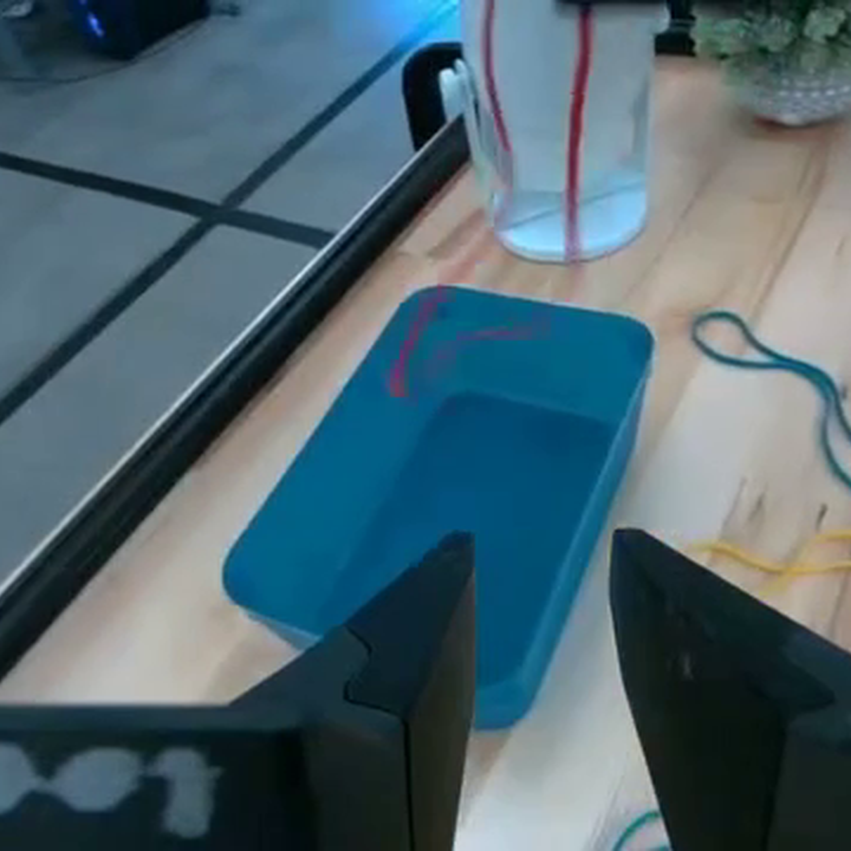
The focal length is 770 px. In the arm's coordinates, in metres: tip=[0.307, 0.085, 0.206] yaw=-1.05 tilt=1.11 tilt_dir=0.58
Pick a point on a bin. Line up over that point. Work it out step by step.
Bin: at (455, 495)
Spot straight below the gripper: below the image
Offset right in the image ≈ -0.048 m
Offset up in the image ≈ 0.179 m
Image right, in the arm's axes = (cos(yaw), sin(yaw)) = (cos(-1.05), sin(-1.05)) = (0.498, -0.867)
Image up, in the arm's axes = (-sin(yaw), cos(yaw)) = (0.867, 0.498)
Move = offset right × image right + offset up × image up = -0.048 × (0.498, -0.867) + 0.179 × (0.867, 0.498) = (0.131, 0.131) m
Target = tip + move = (0.307, 0.085) + (0.131, 0.131) = (0.438, 0.216) m
Length of the move = √(0.131² + 0.131²) = 0.185 m
Lined up before the move (within 0.02 m)? 0.185 ≥ 0.02, so no
